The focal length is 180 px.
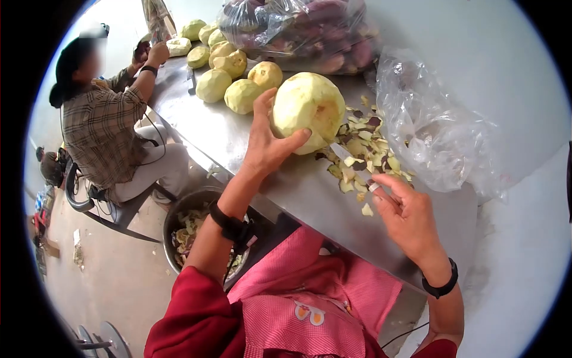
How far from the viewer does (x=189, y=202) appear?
0.899m

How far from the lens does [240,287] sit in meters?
0.363

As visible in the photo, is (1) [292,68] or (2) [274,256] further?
(1) [292,68]

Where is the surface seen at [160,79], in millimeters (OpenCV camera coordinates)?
(-570, -412, 477)

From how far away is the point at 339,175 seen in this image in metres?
0.332

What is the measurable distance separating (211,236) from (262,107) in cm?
21.7

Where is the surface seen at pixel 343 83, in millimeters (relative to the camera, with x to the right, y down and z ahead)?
(143, -345, 564)

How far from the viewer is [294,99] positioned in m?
0.258

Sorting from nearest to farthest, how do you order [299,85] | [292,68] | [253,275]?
[299,85]
[253,275]
[292,68]

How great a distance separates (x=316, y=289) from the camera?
0.406 metres

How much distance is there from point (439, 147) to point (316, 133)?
30.5cm

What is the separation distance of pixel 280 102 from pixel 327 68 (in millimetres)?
281

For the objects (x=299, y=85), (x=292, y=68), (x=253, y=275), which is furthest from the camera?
(x=292, y=68)

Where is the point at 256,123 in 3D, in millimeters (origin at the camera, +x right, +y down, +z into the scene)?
(-72, -92, 268)

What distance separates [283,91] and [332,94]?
79 millimetres

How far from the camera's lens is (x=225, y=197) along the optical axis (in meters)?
0.266

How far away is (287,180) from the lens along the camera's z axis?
389 millimetres

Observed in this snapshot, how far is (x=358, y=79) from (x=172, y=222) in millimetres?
1221

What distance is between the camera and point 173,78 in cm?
47.6

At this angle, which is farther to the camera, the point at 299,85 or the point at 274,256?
the point at 274,256

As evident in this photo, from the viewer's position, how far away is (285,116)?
263 millimetres

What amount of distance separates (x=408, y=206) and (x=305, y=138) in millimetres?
169
